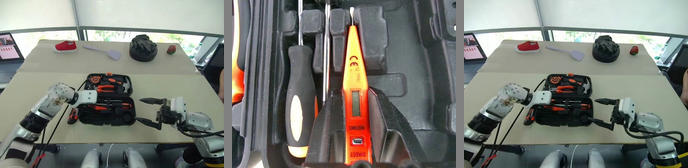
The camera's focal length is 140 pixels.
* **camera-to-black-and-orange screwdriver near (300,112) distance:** 9.4 cm
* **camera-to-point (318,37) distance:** 10.6 cm
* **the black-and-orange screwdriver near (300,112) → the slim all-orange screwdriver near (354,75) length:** 4.5 cm
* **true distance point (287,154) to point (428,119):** 10.8 cm
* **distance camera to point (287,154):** 9.8 cm
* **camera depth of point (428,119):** 10.4 cm
